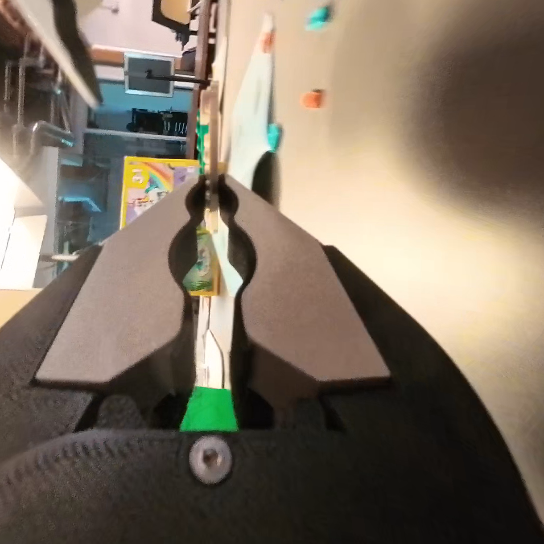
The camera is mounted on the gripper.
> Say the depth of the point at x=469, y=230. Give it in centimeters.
~10.5 centimetres.
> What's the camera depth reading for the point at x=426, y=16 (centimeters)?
~11.4 centimetres.
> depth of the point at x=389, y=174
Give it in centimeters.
~13.6 centimetres.
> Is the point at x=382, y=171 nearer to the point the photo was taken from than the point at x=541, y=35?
No.
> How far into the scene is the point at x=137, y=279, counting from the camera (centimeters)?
~8.2 centimetres.
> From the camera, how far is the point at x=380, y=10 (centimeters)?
~13.7 centimetres.
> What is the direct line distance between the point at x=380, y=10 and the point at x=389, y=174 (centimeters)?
~6.8 centimetres.
